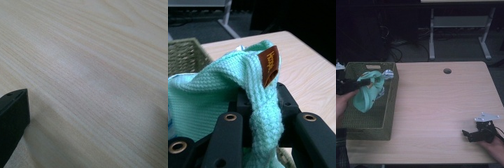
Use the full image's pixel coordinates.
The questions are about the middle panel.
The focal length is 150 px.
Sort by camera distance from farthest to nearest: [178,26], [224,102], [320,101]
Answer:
[178,26] → [320,101] → [224,102]

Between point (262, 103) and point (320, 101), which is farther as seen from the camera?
point (320, 101)

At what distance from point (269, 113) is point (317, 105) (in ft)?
1.395

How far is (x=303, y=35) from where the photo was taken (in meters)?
1.394

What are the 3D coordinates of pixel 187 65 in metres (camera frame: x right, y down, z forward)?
(-0.146, -0.042, 0.341)

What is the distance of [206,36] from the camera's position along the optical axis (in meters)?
1.734

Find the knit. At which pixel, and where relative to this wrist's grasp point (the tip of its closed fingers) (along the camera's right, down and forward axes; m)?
(213, 105), offset (-0.036, 0.009, 0.006)

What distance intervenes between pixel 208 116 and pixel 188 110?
0.92 inches

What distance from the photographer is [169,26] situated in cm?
166.5

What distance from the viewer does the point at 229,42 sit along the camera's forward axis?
0.544 m

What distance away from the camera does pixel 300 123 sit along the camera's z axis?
2.76 inches

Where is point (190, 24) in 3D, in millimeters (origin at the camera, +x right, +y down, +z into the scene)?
(-747, -729, 1821)

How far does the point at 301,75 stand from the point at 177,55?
0.397m

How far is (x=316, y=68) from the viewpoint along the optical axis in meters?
0.596

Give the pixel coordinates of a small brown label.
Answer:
(269,64)

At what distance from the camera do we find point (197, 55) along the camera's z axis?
321mm

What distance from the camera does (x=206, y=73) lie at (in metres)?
0.110

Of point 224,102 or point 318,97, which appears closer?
point 224,102

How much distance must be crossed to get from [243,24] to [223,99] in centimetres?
229.6
